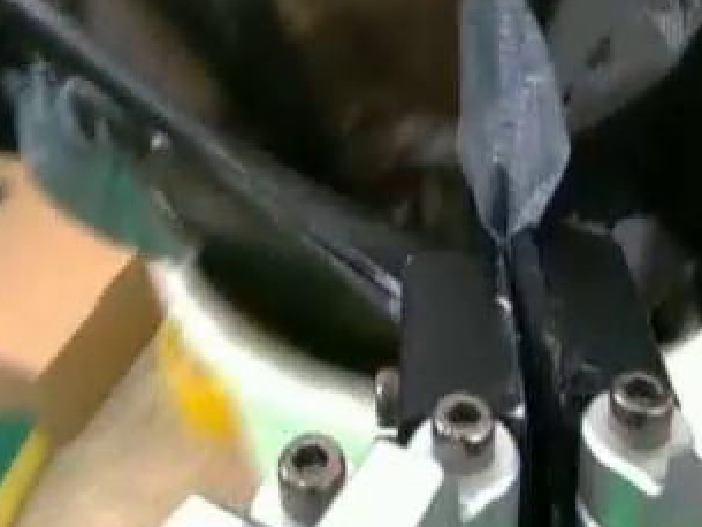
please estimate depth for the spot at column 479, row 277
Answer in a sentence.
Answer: The spot at column 479, row 277 sits 11.4 cm from the camera.
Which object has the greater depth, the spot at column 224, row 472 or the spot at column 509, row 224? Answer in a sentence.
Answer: Between the spot at column 224, row 472 and the spot at column 509, row 224, the greater distance from the camera belongs to the spot at column 224, row 472.
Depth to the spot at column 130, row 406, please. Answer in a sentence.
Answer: Along the camera's viewing axis, the spot at column 130, row 406 is 63.2 cm out.
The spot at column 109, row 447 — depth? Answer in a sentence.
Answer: From where the picture was taken, the spot at column 109, row 447 is about 60.8 cm away.
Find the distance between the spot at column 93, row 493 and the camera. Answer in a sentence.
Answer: The spot at column 93, row 493 appears at a camera distance of 58.0 cm.
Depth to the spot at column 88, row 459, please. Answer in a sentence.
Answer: Looking through the camera, the spot at column 88, row 459 is about 60.1 cm away.
